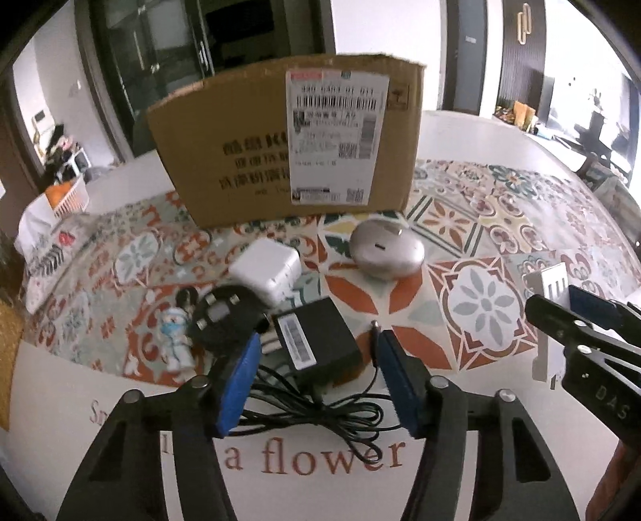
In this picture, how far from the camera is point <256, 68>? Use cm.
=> Around 12.6 cm.
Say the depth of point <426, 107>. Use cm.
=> Around 113.8 cm.
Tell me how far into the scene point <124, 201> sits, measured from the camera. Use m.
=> Around 0.356 m.
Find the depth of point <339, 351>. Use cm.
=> Around 13.2 cm.
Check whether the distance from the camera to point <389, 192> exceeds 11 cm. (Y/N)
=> Y.
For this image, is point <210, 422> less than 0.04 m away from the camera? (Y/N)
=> N.
